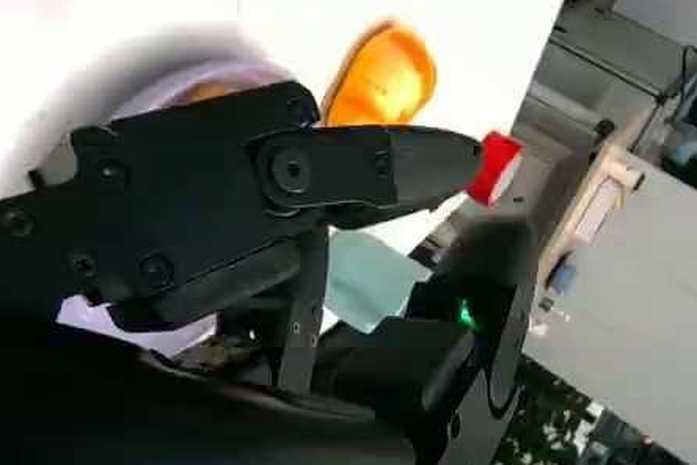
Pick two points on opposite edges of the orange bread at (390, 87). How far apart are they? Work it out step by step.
Actual span ≈ 6.3 cm
Edges: (344, 64), (424, 104)
Span in the image = √((424 − 344)² + (104 − 64)²) = 89 px
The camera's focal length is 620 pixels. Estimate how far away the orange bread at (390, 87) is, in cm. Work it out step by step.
Depth = focal length × actual span ÷ span in the image = 620 × 6.3 ÷ 89 = 43.9 cm
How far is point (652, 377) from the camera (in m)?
2.31
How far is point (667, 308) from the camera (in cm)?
214.4
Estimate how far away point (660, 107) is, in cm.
184.6
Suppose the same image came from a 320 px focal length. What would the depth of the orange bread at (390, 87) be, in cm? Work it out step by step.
Depth = focal length × actual span ÷ span in the image = 320 × 6.3 ÷ 89 = 22.7 cm
